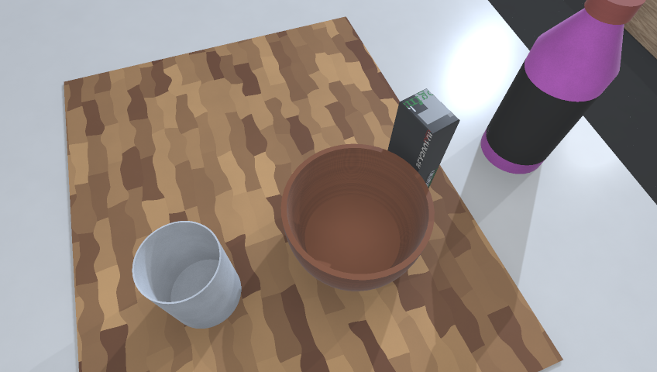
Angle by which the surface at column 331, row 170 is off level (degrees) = 83
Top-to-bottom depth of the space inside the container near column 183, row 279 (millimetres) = 69
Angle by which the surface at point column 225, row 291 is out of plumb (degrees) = 0
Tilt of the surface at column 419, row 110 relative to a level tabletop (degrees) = 0
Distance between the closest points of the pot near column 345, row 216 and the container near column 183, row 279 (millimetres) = 43
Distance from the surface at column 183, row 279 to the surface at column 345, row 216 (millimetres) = 141
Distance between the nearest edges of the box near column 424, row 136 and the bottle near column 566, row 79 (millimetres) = 74
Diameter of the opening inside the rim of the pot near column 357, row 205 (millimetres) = 102
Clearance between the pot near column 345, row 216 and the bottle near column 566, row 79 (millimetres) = 104
